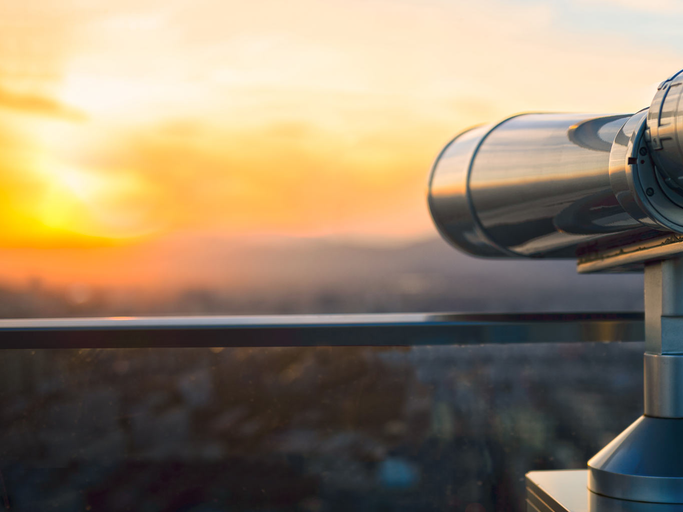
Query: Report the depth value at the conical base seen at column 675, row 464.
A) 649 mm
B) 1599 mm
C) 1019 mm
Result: C)
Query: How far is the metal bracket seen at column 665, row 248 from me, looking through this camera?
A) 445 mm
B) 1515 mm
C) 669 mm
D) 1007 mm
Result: D)
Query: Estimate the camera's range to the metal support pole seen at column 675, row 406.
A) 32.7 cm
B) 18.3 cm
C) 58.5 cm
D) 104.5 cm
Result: D)
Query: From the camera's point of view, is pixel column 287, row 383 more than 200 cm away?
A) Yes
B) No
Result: B)
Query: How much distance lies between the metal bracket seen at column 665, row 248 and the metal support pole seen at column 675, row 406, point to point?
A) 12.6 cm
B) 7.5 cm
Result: A)
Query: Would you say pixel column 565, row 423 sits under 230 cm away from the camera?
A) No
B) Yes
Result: B)
